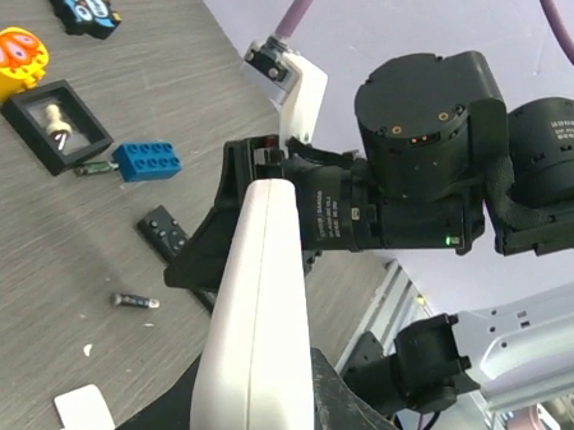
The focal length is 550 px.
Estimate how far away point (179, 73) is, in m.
0.666
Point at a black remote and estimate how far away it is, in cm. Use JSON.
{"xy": [162, 231], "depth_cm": 51.0}
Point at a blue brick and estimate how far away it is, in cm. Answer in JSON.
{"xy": [147, 158], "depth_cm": 52.6}
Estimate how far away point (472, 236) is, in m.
0.329
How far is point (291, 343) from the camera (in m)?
0.083
